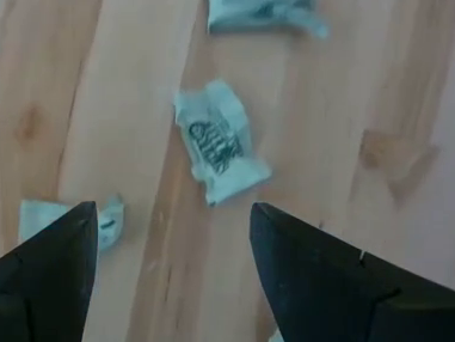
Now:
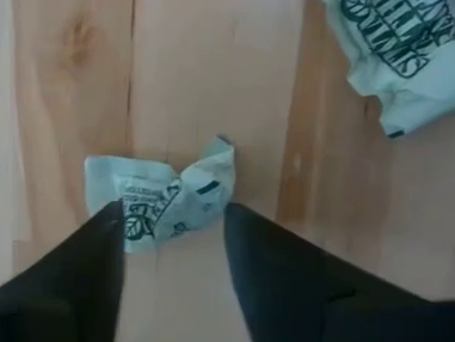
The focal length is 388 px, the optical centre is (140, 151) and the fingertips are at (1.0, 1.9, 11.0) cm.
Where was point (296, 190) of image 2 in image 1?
[158, 234]
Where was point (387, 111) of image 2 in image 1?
[209, 191]
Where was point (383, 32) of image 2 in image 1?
[209, 148]
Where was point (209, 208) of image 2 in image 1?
[106, 240]
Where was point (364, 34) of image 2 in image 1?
[200, 147]
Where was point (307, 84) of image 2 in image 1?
[169, 170]
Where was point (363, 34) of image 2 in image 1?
[199, 147]
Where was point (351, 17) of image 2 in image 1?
[194, 137]
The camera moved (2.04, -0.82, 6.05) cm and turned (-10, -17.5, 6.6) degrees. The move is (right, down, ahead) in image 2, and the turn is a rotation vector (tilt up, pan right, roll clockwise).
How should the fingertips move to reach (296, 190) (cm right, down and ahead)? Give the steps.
In image 1: (158, 234)
Lens distortion: small
With the camera's turn undone = (158, 234) rotated by (10, 17.5, -6.6) degrees = (287, 158)
Shift in y = 158 - 190 = -32 px
Pixels from centre = 158 - 151 = 7 px
Depth = (focal length · move down - pixels from centre · move ahead) / shift = (388 · (-0.82) - 7 · 6.05) / (-32) = (-318.16 - 42.35) / (-32) = -360.51 / (-32) = 11.3 cm
Right of the camera = (x - centre x) · depth / focal length = (296 - 140) · 11.3 / 388 = 4.5 cm
Down from the camera = (y - centre y) · depth / focal length = (190 - 151) · 11.3 / 388 = 1.1 cm
From the fingertips = (right, down, depth) - fingertips = (4.5, 1.1, 11.3) - (1.0, 1.9, 11.0) = (3.5, -0.8, 0.3) cm
Between the fingers? maybe
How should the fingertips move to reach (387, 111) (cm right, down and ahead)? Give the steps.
In image 1: (209, 191)
Lens distortion: small
With the camera's turn undone = (209, 191) rotated by (10, 17.5, -6.6) degrees = (343, 107)
Shift in x = 343 - 387 = -44 px
Pixels from centre = 343 - 140 = 203 px
Depth = (focal length · move right - pixels from centre · move ahead) / shift = (388 · 2.04 - 203 · 6.05) / (-44) = (791.52 - 1228.15) / (-44) = -436.63 / (-44) = 9.9 cm
Right of the camera = (x - centre x) · depth / focal length = (387 - 140) · 9.9 / 388 = 6.3 cm
Down from the camera = (y - centre y) · depth / focal length = (111 - 151) · 9.9 / 388 = -1.0 cm
From the fingertips = (right, down, depth) - fingertips = (6.3, -1.0, 9.9) - (1.0, 1.9, 11.0) = (5.3, -2.9, -1.1) cm
Between the fingers? no
